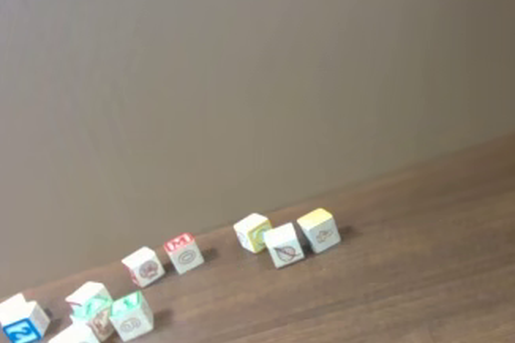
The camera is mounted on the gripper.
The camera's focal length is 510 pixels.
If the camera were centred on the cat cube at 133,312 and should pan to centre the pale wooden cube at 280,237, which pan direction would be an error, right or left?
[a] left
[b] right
[a] left
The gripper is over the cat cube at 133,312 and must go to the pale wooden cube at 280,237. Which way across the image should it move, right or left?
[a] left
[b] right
[b] right
